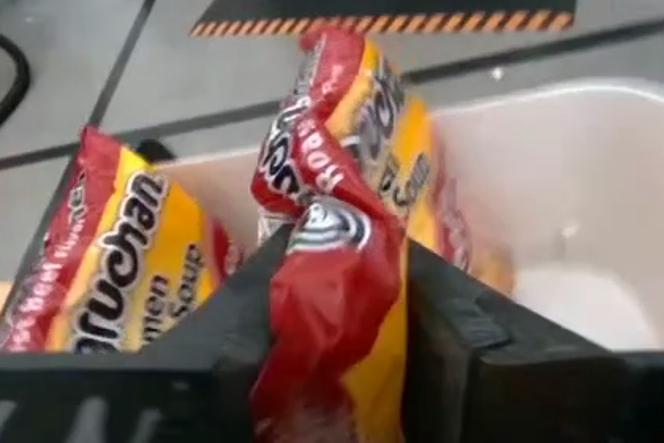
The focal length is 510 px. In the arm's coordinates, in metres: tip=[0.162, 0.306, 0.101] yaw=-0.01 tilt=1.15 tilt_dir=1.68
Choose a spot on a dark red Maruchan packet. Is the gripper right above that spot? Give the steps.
Dark red Maruchan packet: pixel (334, 111)
Where the gripper would land: (334, 252)
Gap right in the image ≈ 0.006 m
Gap up in the image ≈ 0.015 m
Image right, in the arm's axes = (cos(yaw), sin(yaw)) = (cos(-0.01), sin(-0.01)) = (1.000, -0.010)
Image up, in the arm's axes = (-sin(yaw), cos(yaw)) = (0.010, 1.000)
Move = gap right × image right + gap up × image up = 0.006 × (1.000, -0.010) + 0.015 × (0.010, 1.000) = (0.006, 0.015) m
Goal = tip + move = (0.162, 0.306) + (0.006, 0.015) = (0.168, 0.321) m
Distance to move = √(0.006² + 0.015²) = 0.016 m
Lined up (within 0.02 m)? 0.016 < 0.02, so yes
